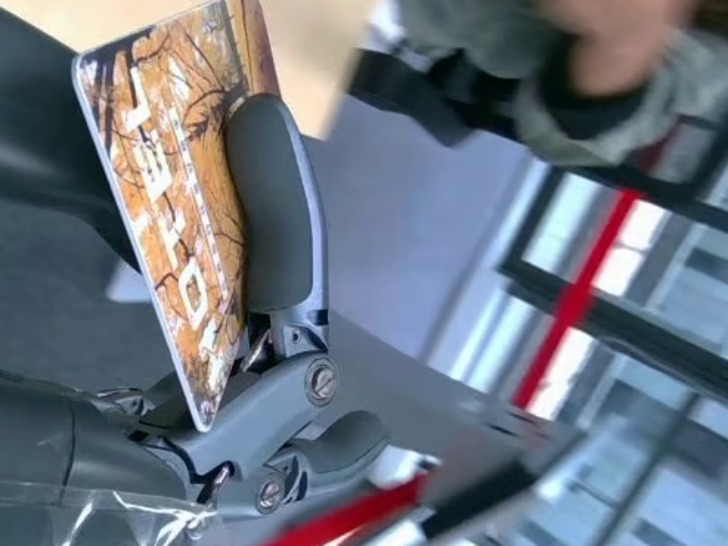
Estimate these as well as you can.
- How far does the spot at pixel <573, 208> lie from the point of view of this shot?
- 4.31m
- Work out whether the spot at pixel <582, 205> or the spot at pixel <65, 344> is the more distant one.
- the spot at pixel <582, 205>
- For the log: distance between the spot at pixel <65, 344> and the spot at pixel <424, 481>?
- 1.01m
